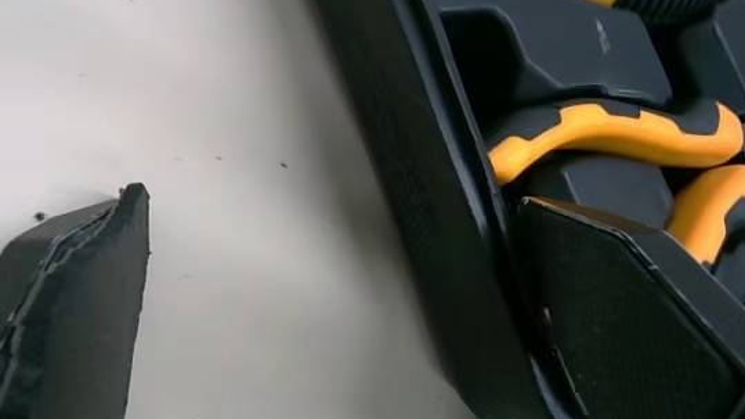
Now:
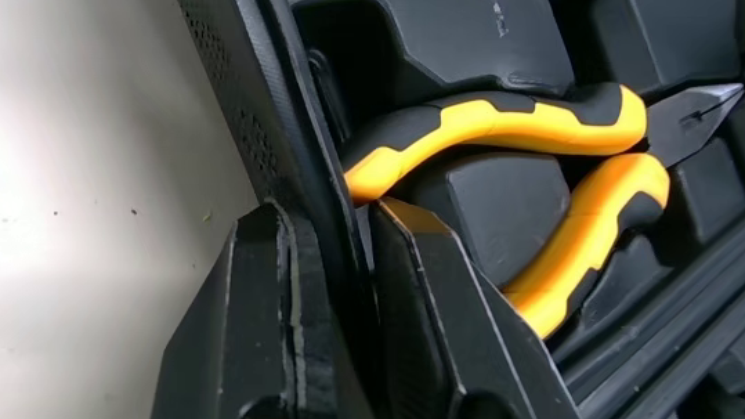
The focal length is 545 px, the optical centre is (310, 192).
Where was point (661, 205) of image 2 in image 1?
out of view
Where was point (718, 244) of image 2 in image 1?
out of view
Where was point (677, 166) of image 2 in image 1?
out of view
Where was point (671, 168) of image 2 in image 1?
out of view
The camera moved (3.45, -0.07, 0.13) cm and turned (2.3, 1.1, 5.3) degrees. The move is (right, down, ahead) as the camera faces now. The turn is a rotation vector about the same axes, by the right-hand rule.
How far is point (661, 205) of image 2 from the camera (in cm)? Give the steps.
Same point in image 1: out of view, so can't triangulate
Depth ≈ 12.8 cm
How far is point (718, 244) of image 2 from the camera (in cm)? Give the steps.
Same point in image 1: out of view, so can't triangulate
Depth ≈ 14.3 cm
